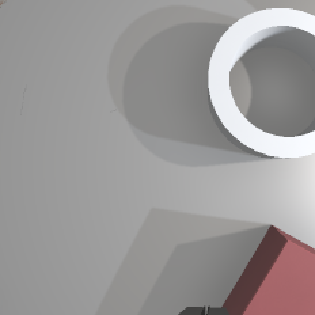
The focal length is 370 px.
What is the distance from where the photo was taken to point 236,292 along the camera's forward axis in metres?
0.257

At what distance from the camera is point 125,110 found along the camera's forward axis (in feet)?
0.944

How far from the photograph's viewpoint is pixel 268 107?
274 millimetres

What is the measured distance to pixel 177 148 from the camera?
28.2 cm
